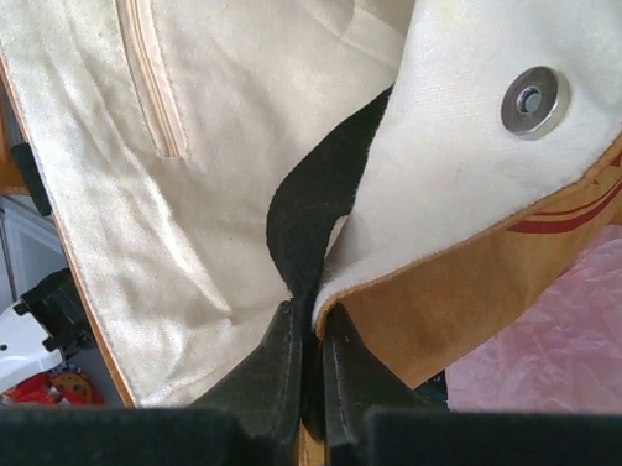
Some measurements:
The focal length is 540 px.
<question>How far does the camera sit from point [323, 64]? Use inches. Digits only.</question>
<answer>11.1</answer>
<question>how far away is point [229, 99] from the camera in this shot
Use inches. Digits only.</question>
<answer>10.5</answer>
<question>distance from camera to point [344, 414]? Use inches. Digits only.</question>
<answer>2.9</answer>
